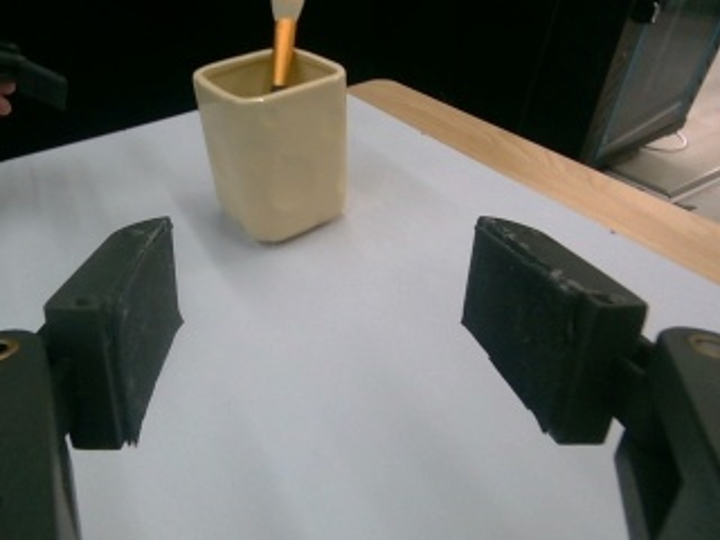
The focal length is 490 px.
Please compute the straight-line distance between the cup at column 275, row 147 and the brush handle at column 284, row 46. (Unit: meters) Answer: In the real scene, the cup at column 275, row 147 and the brush handle at column 284, row 46 are separated by 0.090 meters, point to point.
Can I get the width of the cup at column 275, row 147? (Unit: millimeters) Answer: From the image, the width of the cup at column 275, row 147 is estimated at 94 millimeters.
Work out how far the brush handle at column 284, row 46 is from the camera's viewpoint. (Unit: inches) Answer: The camera is separated from the brush handle at column 284, row 46 by 13.5 inches.
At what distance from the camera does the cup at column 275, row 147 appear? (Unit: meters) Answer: The cup at column 275, row 147 lies at roughly 0.304 meters from the camera.
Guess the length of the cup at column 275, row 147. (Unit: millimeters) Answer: Lengthwise, the cup at column 275, row 147 comes in at around 138 millimeters.
